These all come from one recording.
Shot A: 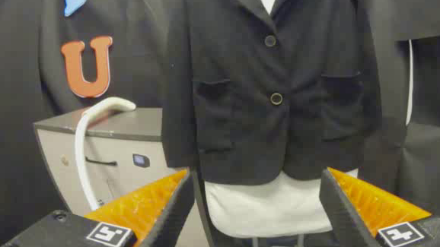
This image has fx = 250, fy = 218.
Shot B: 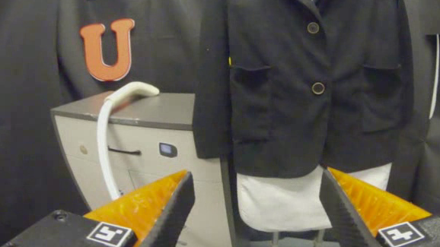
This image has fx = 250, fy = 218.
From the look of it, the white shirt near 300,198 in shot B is 18 inches from the camera.
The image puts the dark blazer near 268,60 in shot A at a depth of 18 inches.
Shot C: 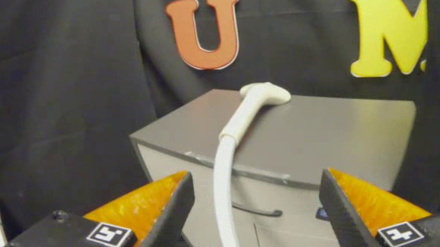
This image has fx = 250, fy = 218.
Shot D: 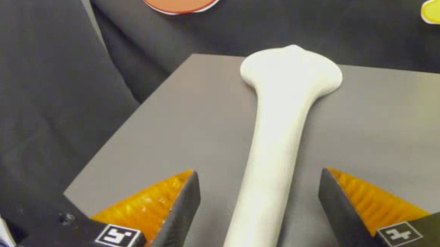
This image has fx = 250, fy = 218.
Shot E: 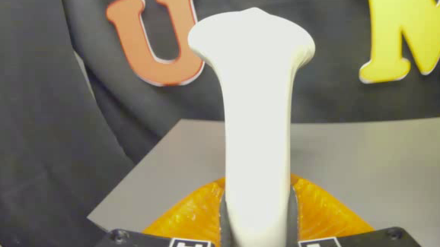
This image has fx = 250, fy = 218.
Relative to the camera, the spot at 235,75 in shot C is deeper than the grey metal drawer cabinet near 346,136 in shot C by 15 inches.
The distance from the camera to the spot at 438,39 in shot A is 24 inches.
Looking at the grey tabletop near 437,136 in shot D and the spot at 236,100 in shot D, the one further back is the spot at 236,100 in shot D.
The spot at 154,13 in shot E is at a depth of 19 inches.
